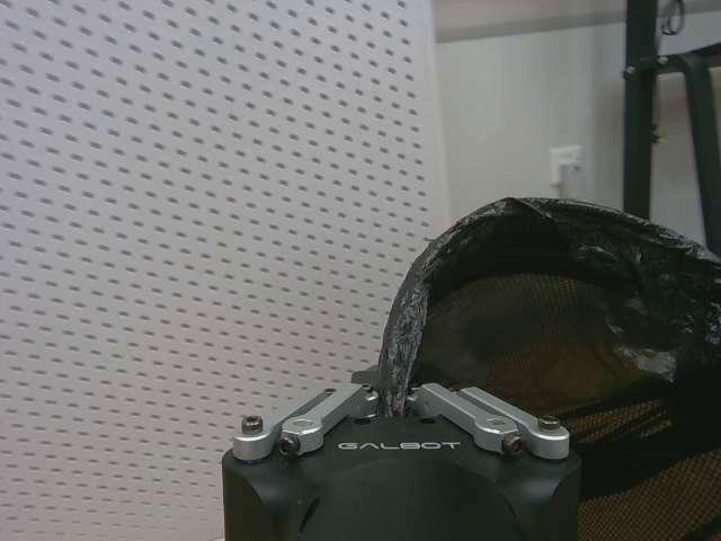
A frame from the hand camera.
Operator: How much distance lies between the black bag liner seen at (585, 259) and point (25, 158), point to point?
1) 43.0cm
2) 22.8cm
Robot: 1
Operator: Tell which is farther away: point (349, 257) or the black bag liner seen at (585, 259).
1) point (349, 257)
2) the black bag liner seen at (585, 259)
Robot: 1
Operator: farther from camera: point (602, 160) than point (125, 319)?
1) No
2) Yes
Robot: 2
Operator: How far off is point (602, 160) from point (125, 319)?
1) 225.9cm
2) 156.9cm
3) 109.0cm
Robot: 3
Operator: How far off is point (163, 21) from whoever took this picture?
1) 23.0cm
2) 36.0cm
3) 56.5cm
Robot: 2
Operator: Point (105, 505) is how far from the camera?
1) 27.2cm
2) 16.7cm
3) 10.2cm
4) 44.4cm
Robot: 4
